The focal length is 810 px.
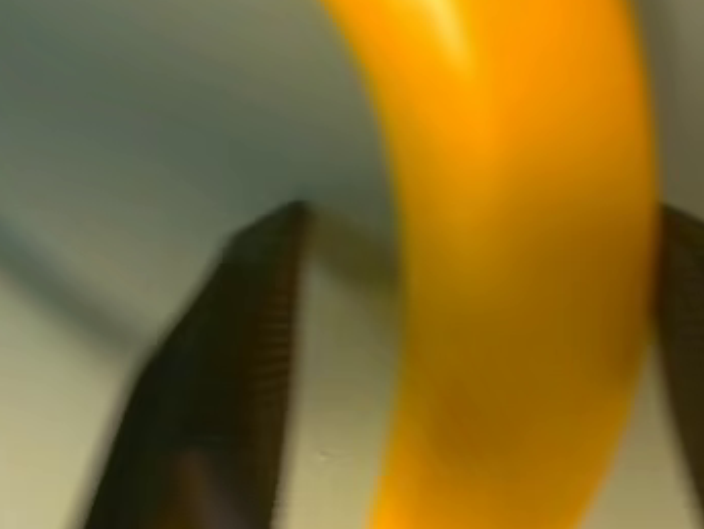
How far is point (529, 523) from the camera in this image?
127mm

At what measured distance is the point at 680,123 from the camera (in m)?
0.13

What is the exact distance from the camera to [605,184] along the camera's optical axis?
0.10 m

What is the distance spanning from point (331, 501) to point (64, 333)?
0.199 ft

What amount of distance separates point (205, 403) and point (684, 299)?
0.06 meters

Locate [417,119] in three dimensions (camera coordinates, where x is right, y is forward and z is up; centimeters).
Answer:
(0.9, 10.4, 1.9)

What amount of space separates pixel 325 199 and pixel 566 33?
0.06 metres

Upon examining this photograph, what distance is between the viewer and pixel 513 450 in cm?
11.8

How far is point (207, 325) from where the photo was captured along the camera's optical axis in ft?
0.31

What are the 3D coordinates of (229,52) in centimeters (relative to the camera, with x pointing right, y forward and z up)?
(-2.0, 12.8, 3.4)

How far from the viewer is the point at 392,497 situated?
0.427 feet

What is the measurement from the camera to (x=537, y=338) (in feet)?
0.36

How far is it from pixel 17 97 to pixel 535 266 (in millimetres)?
87

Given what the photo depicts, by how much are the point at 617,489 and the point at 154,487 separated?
106 mm

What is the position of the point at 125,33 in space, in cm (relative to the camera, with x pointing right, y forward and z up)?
(-3.6, 12.7, 3.7)

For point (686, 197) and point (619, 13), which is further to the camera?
point (686, 197)

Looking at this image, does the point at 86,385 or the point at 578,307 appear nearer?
the point at 578,307

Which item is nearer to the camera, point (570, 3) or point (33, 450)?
point (570, 3)

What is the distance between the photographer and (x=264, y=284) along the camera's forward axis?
100 millimetres

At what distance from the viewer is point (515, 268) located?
106 millimetres

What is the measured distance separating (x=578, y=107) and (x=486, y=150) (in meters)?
0.01
